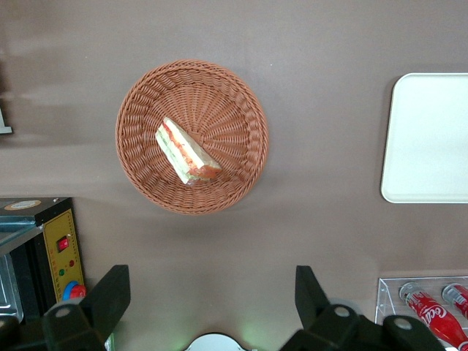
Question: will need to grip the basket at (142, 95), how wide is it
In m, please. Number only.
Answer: 0.291

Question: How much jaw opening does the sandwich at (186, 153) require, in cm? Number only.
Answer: 6.3

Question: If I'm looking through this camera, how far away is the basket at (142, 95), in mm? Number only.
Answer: 539

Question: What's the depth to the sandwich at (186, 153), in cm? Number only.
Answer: 49.8

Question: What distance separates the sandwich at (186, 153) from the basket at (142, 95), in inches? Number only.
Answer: 6.0

